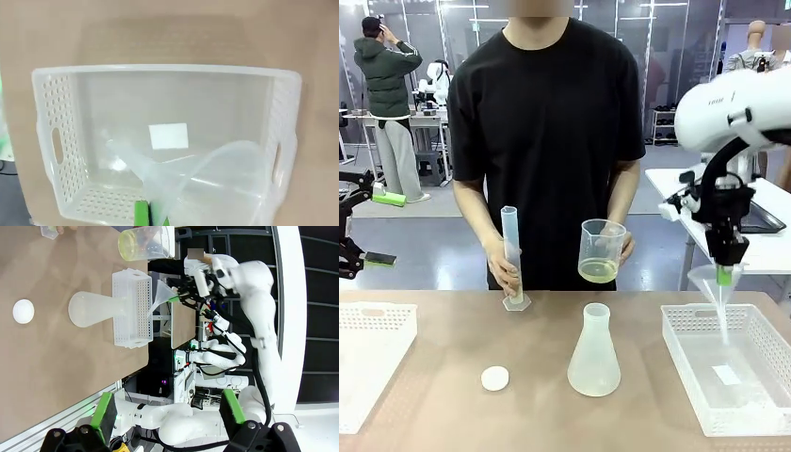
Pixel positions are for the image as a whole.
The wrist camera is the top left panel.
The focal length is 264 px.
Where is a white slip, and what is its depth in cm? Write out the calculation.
Location: (169, 135)
Edge pixels: (150, 137), (187, 135)
Size in pixels = sqrt((187 - 150)^2 + (137 - 135)^2) = 37 px
True size: about 5.0 cm
Distance = focal length * true size / size in pixels = 264 * 5.0 / 37 = 35.7 cm
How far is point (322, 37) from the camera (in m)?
0.24
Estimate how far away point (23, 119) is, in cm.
40.6
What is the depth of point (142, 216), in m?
0.13
